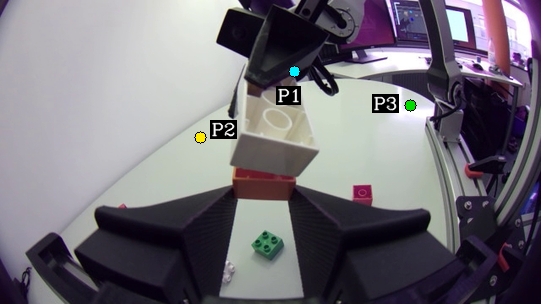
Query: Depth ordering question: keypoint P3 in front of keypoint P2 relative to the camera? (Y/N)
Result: Y
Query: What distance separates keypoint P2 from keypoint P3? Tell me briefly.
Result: Straight-line distance, keypoint P2 to keypoint P3: 746mm.
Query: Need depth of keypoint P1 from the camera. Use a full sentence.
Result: Looking through the camera, keypoint P1 is about 114mm away.
